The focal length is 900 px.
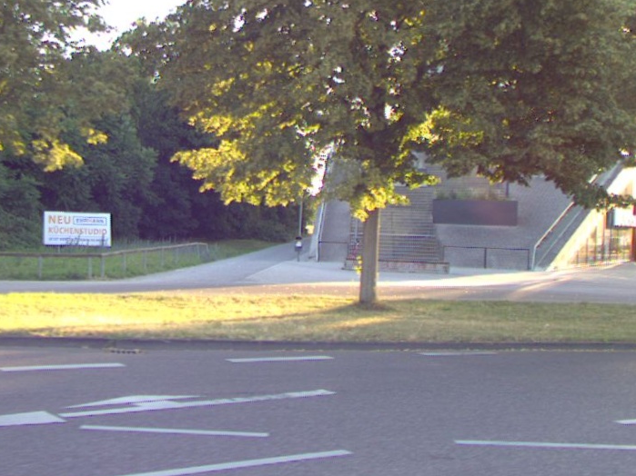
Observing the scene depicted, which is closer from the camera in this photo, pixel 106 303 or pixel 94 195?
pixel 106 303

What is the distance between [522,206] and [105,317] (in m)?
35.9

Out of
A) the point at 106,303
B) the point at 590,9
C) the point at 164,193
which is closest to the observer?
the point at 590,9

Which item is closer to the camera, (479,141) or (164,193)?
(479,141)

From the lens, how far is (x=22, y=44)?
14269 millimetres

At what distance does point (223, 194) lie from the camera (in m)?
19.5

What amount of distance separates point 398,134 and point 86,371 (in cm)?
1166

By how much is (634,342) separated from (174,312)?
24.6 ft

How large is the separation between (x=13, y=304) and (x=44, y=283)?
5.81m

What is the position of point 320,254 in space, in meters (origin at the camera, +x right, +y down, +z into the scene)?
(-0.03, 0.74, 43.03)

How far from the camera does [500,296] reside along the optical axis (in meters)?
24.0

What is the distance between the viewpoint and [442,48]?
18547mm

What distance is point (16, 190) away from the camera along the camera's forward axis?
1651 inches

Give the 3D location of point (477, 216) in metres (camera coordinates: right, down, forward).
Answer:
(7.61, -1.03, 47.95)

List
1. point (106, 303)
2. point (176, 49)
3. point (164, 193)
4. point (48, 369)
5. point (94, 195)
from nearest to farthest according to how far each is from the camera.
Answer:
point (48, 369)
point (106, 303)
point (176, 49)
point (94, 195)
point (164, 193)

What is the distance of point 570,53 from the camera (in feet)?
54.6

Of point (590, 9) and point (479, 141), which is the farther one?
point (479, 141)

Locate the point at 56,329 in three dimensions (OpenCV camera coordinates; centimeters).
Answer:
(-359, 123, 1207)

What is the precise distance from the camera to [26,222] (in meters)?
41.9

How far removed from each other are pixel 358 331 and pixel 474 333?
166 cm

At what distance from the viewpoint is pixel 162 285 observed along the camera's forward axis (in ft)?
75.0

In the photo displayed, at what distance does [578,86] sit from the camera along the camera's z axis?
56.6 ft

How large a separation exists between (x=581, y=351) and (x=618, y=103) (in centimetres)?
575
